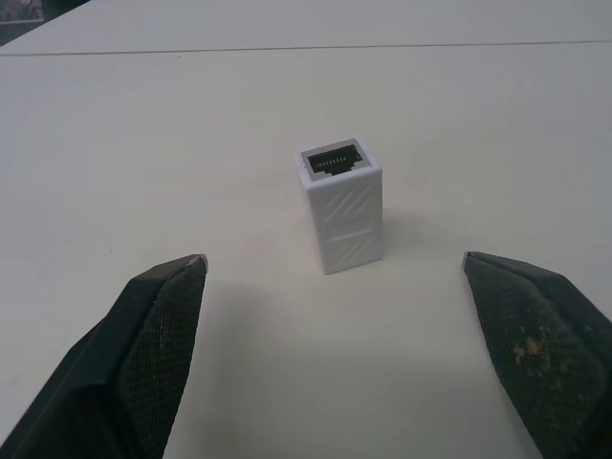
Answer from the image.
<question>What's the length of the vector from the spot at pixel (279,263) to the spot at pixel (404,265) in m? No need to be exact. Just the number.</question>
<answer>0.04</answer>
<question>How far apart, point to point, are the spot at pixel (82,346) and the spot at pixel (582,299) in m? No need to be exact. Just the number.</question>
<answer>0.09</answer>
<question>how far apart the spot at pixel (465,400) and the spot at pixel (425,217)
Measure in m. No need to be exact. Just the number.</question>
<answer>0.06</answer>
<question>which one is more distant the spot at pixel (404,265) or the spot at pixel (465,400)</question>
<answer>spot at pixel (404,265)</answer>
<question>Estimate how far from the lens the spot at pixel (279,263) is. Measure in m. No need to be exact. Just the number.</question>
<answer>0.11</answer>
<question>Quick one: depth of the spot at pixel (322,272) in m? No need to be exact. Just the number.</question>
<answer>0.11</answer>
